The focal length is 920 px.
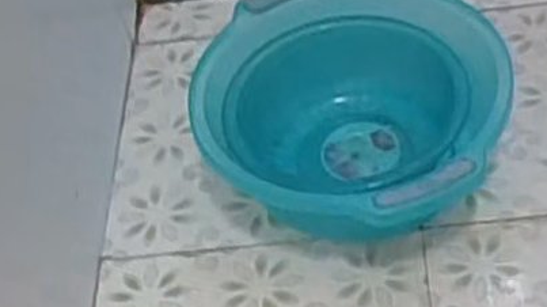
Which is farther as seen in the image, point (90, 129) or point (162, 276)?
point (90, 129)

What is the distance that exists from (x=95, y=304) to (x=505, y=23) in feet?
1.831

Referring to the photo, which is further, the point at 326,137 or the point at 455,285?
the point at 326,137

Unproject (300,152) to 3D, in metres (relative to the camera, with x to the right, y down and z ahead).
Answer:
(0.028, -0.001, 0.948)

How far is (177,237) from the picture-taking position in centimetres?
92.3

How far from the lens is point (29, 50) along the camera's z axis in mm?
1008

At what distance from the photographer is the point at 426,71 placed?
946 mm

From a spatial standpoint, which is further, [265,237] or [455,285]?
[265,237]

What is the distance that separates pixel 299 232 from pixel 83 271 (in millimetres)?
219

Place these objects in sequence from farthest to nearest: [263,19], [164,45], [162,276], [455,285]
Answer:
[164,45] → [263,19] → [162,276] → [455,285]

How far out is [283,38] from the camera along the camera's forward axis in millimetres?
970

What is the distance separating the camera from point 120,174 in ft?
3.266

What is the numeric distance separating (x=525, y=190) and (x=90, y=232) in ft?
1.433

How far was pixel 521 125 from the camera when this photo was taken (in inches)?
36.68

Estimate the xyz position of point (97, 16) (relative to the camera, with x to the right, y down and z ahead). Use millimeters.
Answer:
(-201, -156, 1110)

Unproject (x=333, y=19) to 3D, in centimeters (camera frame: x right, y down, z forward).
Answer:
(6.3, -14.0, 97.4)

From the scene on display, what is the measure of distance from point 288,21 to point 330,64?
62 mm

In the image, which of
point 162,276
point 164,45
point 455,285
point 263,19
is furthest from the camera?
point 164,45

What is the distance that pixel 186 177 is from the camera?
3.183ft

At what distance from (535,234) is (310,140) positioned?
258 millimetres

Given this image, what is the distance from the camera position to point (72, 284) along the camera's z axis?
926mm

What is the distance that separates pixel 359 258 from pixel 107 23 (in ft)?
1.497

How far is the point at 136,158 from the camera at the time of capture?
1010 millimetres
